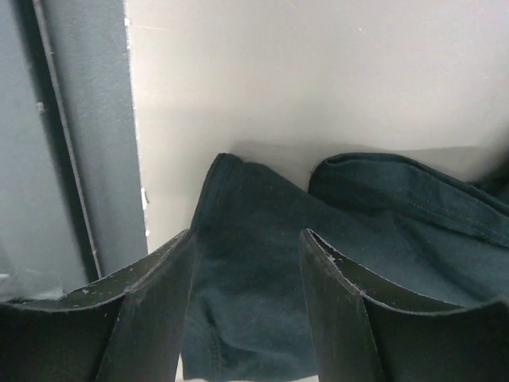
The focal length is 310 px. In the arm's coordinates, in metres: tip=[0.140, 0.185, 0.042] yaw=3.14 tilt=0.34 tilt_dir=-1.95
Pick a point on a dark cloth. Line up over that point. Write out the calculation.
Dark cloth: at (428, 231)
Going straight down, the gripper lands at: (241, 209)
Error right in the picture ≈ 0.104 m
Error up in the picture ≈ -0.013 m
Picture right, in the arm's axes = (cos(yaw), sin(yaw)) = (cos(3.14), sin(3.14)) = (-1.000, 0.002)
Picture up, in the arm's axes = (-sin(yaw), cos(yaw)) = (-0.002, -1.000)
Move = error right × picture right + error up × picture up = 0.104 × (-1.000, 0.002) + (-0.013) × (-0.002, -1.000) = (-0.104, 0.013) m
Goal = tip + move = (0.140, 0.185) + (-0.104, 0.013) = (0.036, 0.198) m
Length of the move = √((-0.104)² + 0.013²) = 0.105 m
Lined up already (within 0.02 m)? 0.105 ≥ 0.02, so no
